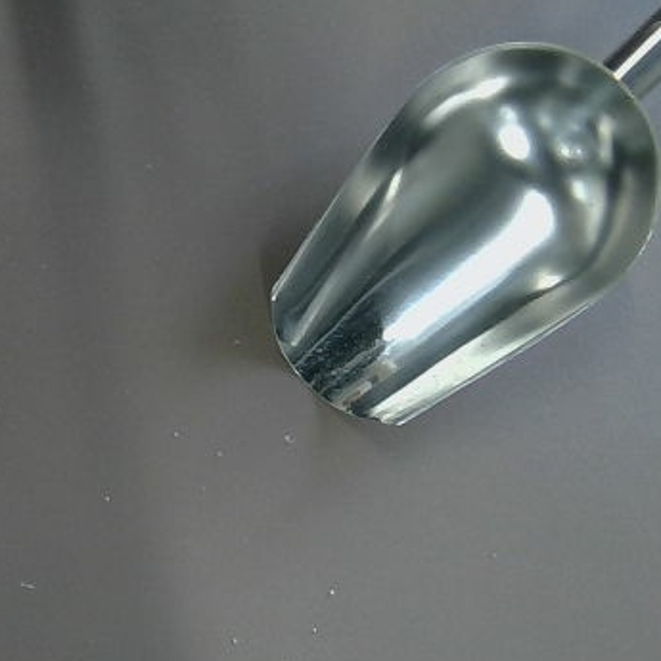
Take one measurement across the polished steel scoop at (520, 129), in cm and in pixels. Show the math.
Actual size ≈ 9.4 cm
Edge pixels: (445, 67), (649, 235)
Size in pixels = sqrt((649 - 445)^2 + (235 - 67)^2) = 264 px
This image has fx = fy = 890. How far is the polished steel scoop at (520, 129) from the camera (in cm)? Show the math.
Distance from the camera = focal length * actual size / size in pixels = 890 * 9.4 / 264 = 31.7 cm
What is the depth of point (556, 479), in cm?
34.4
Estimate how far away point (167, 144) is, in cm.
34.8
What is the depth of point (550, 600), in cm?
34.5
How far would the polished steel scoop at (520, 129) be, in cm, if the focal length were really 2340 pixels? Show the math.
Distance from the camera = focal length * actual size / size in pixels = 2340 * 9.4 / 264 = 83.3 cm
